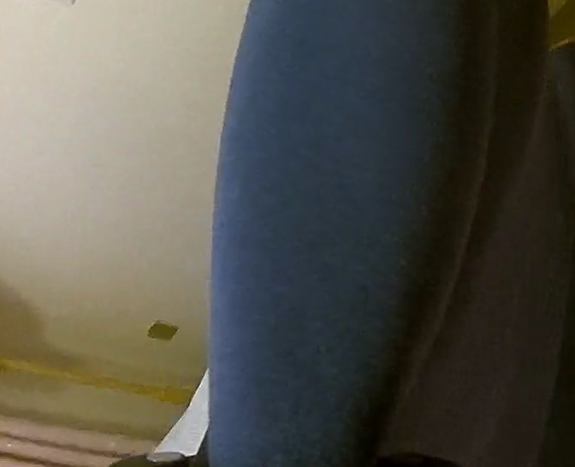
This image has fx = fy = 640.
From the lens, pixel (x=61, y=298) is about 171cm away.
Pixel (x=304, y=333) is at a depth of 9cm.
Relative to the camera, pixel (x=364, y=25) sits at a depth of 9cm.
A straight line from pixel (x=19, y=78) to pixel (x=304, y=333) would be 137cm long.
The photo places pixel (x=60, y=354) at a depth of 185cm.
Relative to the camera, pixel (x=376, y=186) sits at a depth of 9cm.
